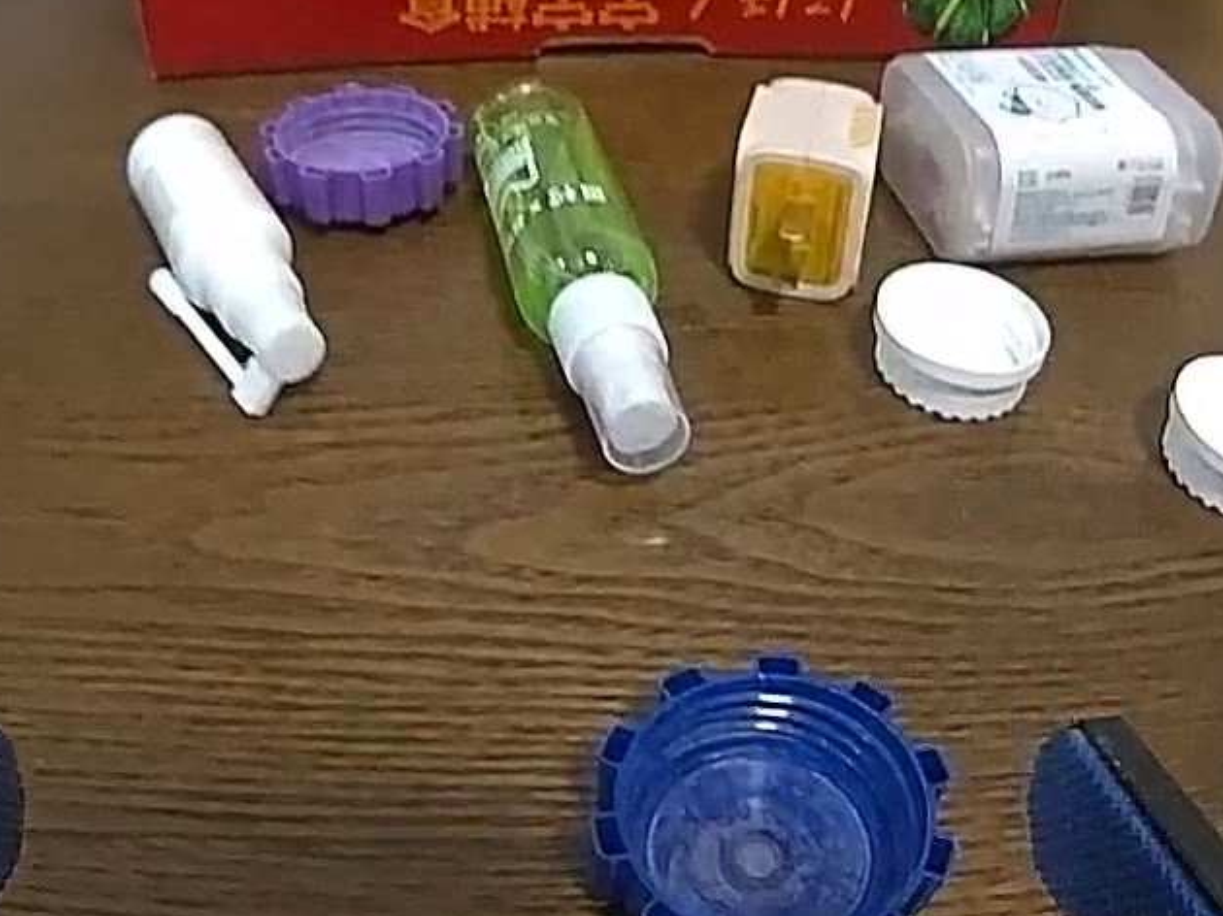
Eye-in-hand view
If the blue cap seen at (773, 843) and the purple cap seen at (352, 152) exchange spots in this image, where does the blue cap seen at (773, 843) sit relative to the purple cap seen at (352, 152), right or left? left
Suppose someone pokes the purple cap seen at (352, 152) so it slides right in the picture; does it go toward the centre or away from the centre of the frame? toward the centre
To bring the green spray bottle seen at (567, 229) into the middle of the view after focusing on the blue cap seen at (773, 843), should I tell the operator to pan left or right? left
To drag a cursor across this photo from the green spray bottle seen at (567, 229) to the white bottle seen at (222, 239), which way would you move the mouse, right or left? left
